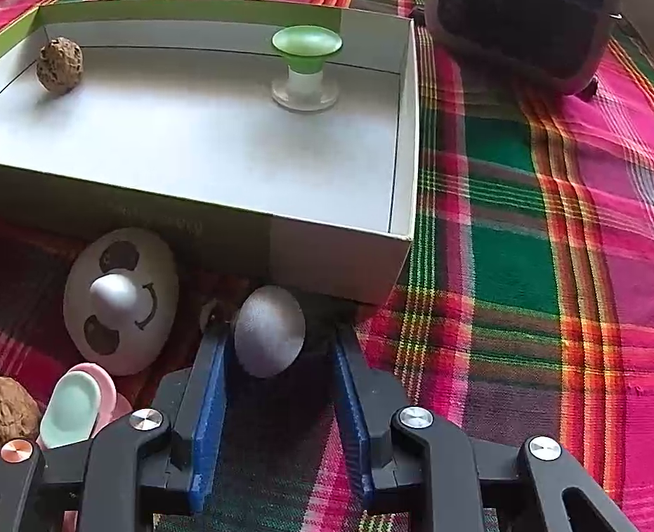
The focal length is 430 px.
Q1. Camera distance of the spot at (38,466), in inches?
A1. approximately 2.3 inches

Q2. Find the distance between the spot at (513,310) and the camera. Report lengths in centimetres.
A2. approximately 14.6 centimetres

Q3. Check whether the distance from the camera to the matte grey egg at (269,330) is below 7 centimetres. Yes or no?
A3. no

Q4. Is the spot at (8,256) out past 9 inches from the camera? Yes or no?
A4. no

